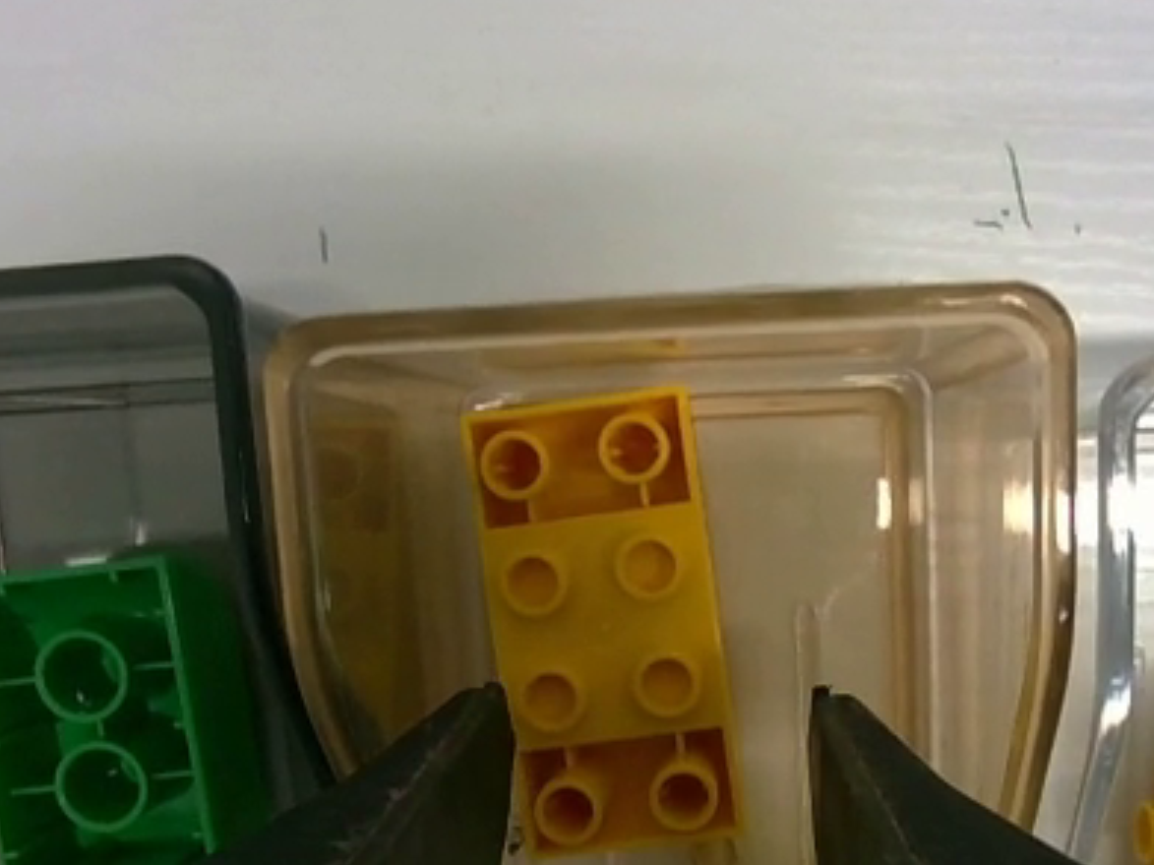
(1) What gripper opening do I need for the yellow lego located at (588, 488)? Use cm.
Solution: 3.1
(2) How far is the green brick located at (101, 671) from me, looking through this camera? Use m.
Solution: 0.164
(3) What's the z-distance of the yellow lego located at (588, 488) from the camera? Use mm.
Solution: 160
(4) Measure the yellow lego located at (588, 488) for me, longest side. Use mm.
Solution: 62
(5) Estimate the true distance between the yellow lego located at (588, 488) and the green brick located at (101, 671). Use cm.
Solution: 7.5
